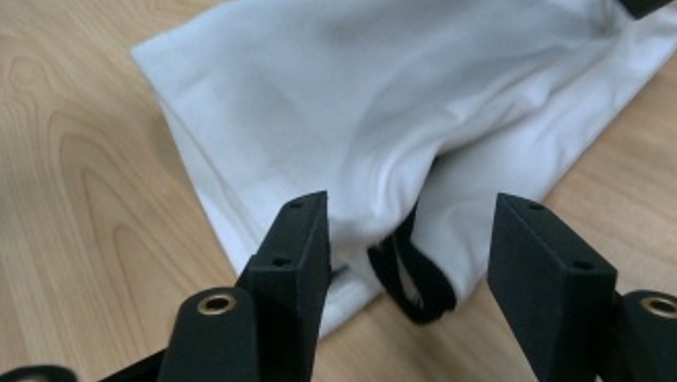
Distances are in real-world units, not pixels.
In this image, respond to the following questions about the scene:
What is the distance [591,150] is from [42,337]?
212 millimetres

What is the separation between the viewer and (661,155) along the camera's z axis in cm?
14.8

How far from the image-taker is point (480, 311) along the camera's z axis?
0.131 metres

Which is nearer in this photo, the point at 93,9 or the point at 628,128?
the point at 628,128

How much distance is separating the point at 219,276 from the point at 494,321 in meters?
0.097

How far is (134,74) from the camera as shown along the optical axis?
0.903 ft

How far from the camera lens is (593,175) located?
5.89 inches

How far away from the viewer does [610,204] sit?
142 mm

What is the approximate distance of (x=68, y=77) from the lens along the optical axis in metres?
0.295

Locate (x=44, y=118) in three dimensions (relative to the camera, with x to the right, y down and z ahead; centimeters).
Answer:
(-16.9, -4.2, 26.9)

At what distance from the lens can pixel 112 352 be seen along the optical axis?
15.8 cm

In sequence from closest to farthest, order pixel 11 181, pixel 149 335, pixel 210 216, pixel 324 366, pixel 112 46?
pixel 324 366
pixel 149 335
pixel 210 216
pixel 11 181
pixel 112 46

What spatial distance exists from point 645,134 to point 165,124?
21.5cm

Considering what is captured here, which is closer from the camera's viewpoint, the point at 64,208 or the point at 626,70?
the point at 626,70

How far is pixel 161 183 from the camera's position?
0.207 m

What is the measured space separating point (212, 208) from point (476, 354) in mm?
114

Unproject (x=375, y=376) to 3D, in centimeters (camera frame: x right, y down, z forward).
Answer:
(1.1, 5.4, 12.9)

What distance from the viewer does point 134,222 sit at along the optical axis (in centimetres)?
19.5

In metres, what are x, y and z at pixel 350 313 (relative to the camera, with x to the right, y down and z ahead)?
(0.004, 0.039, 0.141)

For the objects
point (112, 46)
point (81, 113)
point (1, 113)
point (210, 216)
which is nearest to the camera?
point (210, 216)

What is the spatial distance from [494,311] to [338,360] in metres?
0.049

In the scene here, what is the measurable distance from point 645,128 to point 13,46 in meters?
0.409

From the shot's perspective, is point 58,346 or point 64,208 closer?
point 58,346
